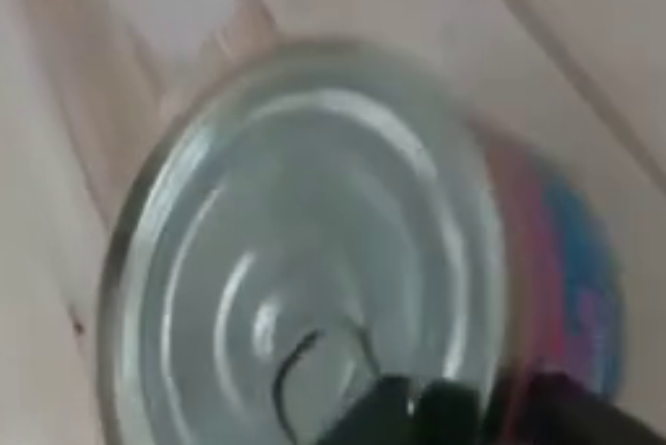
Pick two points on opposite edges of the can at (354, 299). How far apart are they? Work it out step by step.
Actual size ≈ 8.6 cm
Endpoints: (100, 299), (617, 299)
Apparent size = 617 - 100 = 517 px
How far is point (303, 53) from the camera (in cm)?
12.9
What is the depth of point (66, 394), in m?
0.24
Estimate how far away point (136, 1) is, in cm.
24.5
